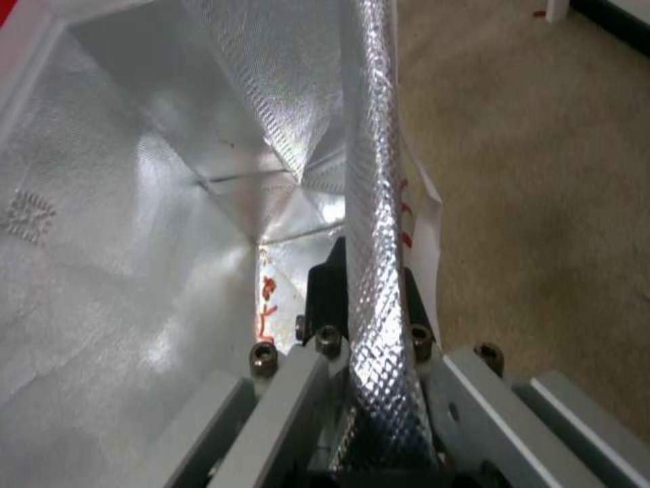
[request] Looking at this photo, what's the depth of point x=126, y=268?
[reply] Approximately 0.240 meters
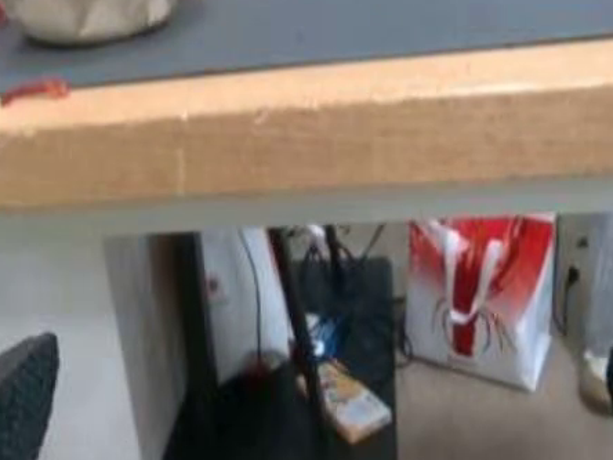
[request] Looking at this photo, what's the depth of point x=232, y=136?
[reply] Approximately 0.200 meters
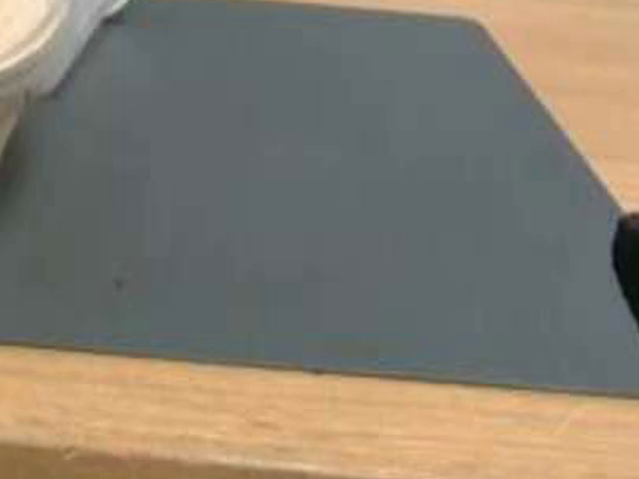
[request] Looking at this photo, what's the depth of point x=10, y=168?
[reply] Approximately 0.338 meters
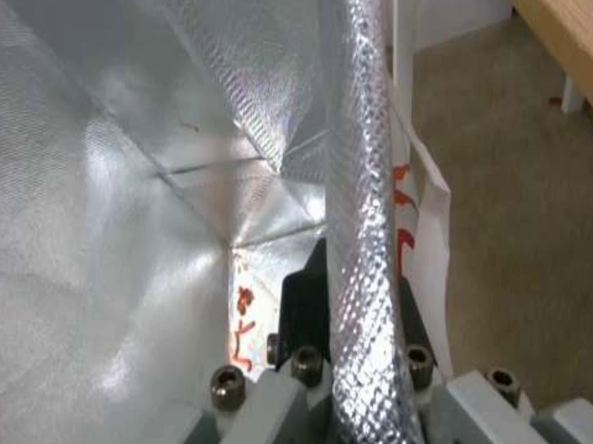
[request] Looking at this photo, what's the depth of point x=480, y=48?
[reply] Approximately 1.417 meters
